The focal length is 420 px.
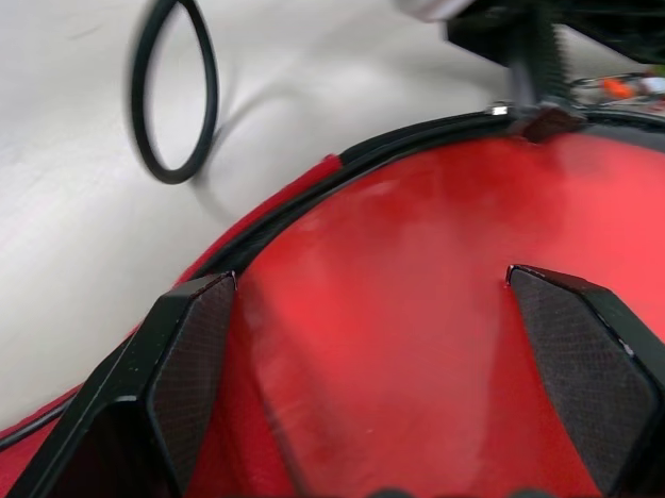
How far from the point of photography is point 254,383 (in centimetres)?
8.9

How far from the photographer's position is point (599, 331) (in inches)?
2.72

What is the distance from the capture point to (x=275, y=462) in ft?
0.27

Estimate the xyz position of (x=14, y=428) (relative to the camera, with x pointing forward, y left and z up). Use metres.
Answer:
(0.091, 0.070, -0.040)

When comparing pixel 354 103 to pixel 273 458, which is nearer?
pixel 273 458

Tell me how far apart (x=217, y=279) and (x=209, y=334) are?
13 millimetres

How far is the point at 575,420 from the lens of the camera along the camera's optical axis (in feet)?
0.25

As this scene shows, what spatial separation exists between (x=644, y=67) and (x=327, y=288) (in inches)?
5.48

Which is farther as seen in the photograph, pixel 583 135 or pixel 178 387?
pixel 583 135

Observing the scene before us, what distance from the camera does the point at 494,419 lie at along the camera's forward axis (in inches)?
3.42

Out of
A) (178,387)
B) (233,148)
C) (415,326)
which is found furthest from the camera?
(233,148)

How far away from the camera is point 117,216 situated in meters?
0.13

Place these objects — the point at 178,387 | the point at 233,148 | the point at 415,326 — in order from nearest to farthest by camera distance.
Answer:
the point at 178,387 → the point at 415,326 → the point at 233,148

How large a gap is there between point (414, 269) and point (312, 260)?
25 mm

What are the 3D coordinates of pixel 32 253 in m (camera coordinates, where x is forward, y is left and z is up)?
(0.121, 0.089, -0.001)

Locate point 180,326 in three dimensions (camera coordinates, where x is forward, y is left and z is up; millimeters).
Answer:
(69, 25, -13)

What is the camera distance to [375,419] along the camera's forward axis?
8.6 cm

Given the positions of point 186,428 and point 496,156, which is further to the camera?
point 496,156

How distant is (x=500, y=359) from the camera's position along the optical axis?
0.306 feet

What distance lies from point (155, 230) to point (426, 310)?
0.08 meters

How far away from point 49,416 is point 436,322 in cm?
8.9

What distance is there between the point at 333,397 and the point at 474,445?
1.18 inches

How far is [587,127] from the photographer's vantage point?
0.13 meters
